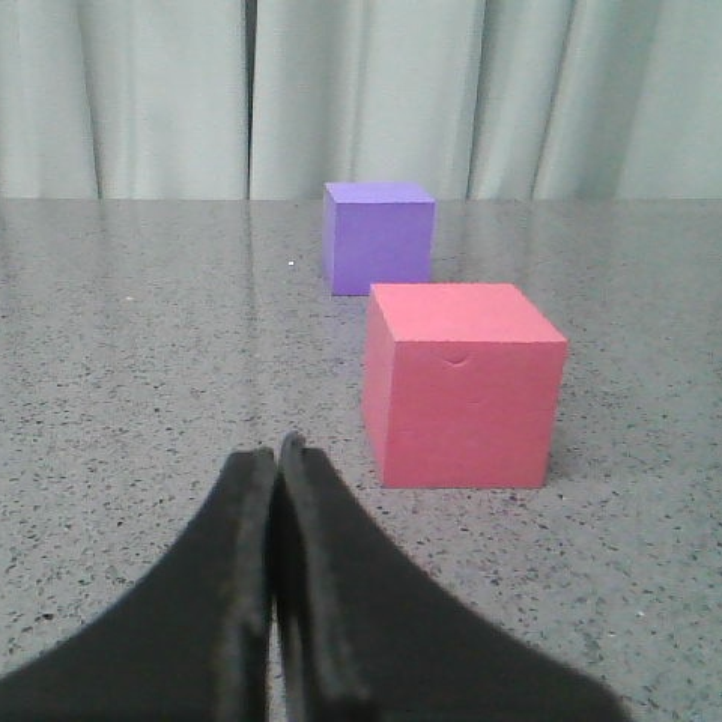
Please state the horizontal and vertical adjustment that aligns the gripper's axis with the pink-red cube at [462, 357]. 2.6 inches right / 1.0 inches down
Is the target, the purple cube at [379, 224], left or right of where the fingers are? right
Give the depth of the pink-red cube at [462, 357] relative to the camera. ~10.1 inches
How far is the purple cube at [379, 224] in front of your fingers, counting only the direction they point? ~13.5 inches
